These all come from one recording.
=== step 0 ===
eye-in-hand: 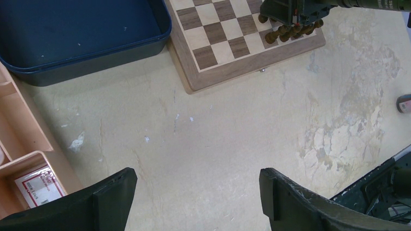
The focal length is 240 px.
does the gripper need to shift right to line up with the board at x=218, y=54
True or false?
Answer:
True
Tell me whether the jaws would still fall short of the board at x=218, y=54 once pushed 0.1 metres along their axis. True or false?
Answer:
True
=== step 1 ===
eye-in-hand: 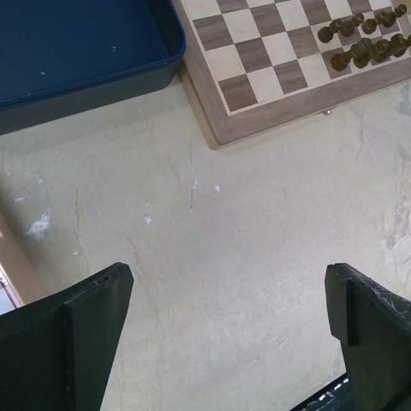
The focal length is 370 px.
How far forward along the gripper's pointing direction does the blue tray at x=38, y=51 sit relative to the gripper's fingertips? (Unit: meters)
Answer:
Approximately 0.219 metres
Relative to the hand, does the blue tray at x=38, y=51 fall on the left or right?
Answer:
Left
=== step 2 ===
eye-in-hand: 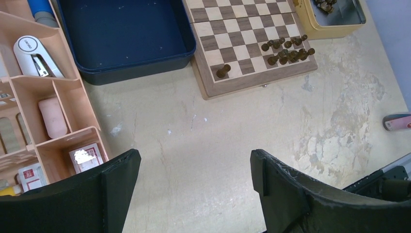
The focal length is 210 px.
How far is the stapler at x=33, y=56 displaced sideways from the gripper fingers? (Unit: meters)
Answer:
0.220 metres left
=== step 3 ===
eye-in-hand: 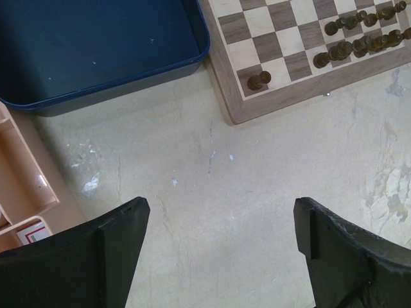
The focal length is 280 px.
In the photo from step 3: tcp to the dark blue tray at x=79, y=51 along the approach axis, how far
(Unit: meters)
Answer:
Approximately 0.182 metres
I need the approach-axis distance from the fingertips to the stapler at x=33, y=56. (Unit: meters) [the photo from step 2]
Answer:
Approximately 0.159 metres
